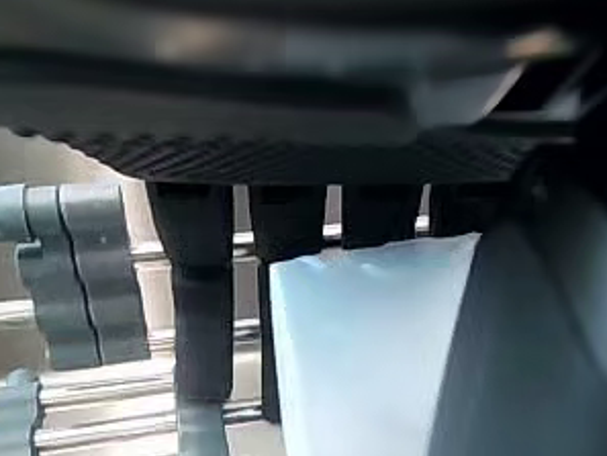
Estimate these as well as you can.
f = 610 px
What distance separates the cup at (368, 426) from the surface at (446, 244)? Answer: Approx. 33 mm
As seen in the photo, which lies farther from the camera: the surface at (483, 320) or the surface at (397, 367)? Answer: The surface at (397, 367)
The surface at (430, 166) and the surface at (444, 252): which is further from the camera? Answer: The surface at (444, 252)
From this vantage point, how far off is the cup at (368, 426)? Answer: Approx. 79 mm
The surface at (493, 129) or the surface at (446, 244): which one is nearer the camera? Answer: The surface at (493, 129)
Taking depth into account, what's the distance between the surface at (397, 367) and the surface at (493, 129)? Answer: Approx. 36 mm
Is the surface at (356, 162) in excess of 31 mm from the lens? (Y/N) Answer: Y
